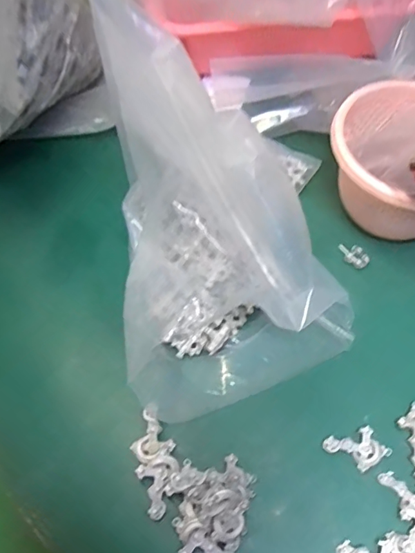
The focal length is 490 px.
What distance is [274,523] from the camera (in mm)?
337

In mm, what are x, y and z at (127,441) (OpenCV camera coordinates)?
(-61, 129, 372)

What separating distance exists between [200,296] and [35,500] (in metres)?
0.200

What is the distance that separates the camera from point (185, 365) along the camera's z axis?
0.410 metres

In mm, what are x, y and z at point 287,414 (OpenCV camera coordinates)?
(65, 112, 377)

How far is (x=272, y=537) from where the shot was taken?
1.086ft

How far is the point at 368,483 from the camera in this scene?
0.347 metres

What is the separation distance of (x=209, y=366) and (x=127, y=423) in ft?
0.262

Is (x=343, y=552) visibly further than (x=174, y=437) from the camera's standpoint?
No

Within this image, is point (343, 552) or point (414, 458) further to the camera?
point (414, 458)

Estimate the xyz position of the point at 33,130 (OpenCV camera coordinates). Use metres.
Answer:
(-0.176, -0.146, 0.558)

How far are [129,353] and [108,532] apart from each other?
0.134m

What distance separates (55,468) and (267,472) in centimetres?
16.1

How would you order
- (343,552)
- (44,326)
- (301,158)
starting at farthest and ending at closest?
(301,158) → (44,326) → (343,552)

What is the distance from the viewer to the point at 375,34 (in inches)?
21.73

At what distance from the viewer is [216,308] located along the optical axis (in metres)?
0.420

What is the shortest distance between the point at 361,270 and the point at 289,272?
11.9 cm

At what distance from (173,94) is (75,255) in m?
0.166

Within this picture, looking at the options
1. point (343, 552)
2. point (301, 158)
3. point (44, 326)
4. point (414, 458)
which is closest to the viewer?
point (343, 552)

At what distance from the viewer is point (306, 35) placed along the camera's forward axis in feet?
1.770

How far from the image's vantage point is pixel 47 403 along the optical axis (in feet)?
1.334

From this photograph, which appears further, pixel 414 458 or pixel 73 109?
pixel 73 109

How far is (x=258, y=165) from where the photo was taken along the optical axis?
0.367 m
